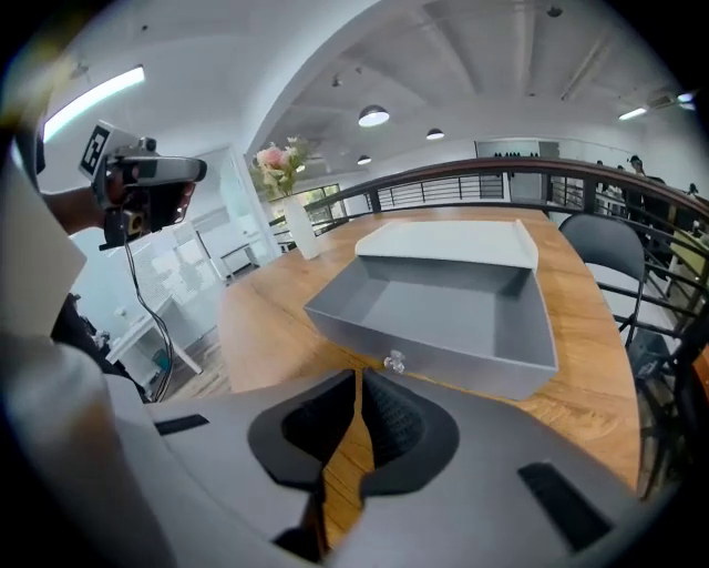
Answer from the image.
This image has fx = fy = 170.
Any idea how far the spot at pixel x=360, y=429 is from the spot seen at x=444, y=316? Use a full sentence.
As the crow flies, the spot at pixel x=360, y=429 to the spot seen at x=444, y=316 is 166 millimeters.
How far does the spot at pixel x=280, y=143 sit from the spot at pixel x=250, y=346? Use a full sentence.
The 3D distance between the spot at pixel x=250, y=346 and the spot at pixel x=280, y=143 comes to 5858 millimeters.
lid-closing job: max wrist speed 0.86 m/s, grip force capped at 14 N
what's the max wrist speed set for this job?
The max wrist speed is 0.86 m/s.
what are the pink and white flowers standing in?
a white vase
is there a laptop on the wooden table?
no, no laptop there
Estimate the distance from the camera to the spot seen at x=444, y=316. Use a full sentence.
Relative to the camera, the spot seen at x=444, y=316 sits at a depth of 206 millimeters.
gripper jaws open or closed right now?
slightly open
